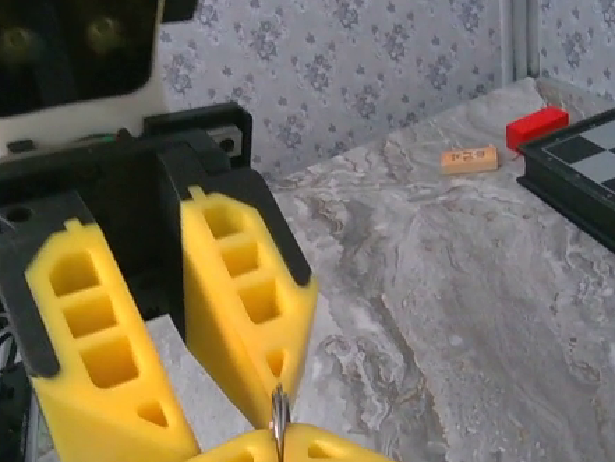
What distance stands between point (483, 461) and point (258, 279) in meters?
0.294

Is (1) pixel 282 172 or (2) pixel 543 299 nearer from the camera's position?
(2) pixel 543 299

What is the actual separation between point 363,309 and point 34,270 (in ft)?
1.315

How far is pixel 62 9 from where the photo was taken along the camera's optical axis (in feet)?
0.372

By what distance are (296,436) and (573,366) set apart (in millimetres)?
377

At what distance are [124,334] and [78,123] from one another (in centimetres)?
6.7

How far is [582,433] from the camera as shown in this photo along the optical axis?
0.360 m

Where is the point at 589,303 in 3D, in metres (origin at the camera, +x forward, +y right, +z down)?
(0.445, 0.224, 0.058)

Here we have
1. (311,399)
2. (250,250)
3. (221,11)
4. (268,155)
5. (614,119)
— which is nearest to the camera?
(250,250)

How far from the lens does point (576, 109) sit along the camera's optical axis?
68.5 centimetres

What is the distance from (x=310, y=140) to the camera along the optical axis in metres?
0.780

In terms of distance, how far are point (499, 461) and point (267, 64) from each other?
0.535 m

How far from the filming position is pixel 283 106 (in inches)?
29.23

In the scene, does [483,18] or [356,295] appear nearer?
[356,295]

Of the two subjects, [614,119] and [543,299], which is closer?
[543,299]

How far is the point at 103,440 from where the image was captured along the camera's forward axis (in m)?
0.108

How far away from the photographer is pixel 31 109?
5.32 inches

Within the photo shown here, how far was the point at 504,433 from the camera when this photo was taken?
37.3 cm

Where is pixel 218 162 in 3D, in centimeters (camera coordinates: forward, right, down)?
(15.6, -2.6, -2.0)

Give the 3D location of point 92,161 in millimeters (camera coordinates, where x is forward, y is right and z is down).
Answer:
(142, -57, -19)

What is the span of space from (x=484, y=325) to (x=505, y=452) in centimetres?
11.4

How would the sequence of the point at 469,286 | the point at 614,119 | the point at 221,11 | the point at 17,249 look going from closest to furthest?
1. the point at 17,249
2. the point at 469,286
3. the point at 614,119
4. the point at 221,11

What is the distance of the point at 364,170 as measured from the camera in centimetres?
69.2
